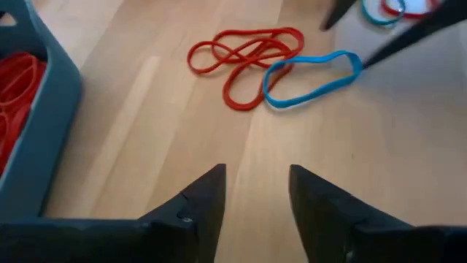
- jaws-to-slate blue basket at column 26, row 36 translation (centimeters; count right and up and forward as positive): -14.6, 6.3, 6.7
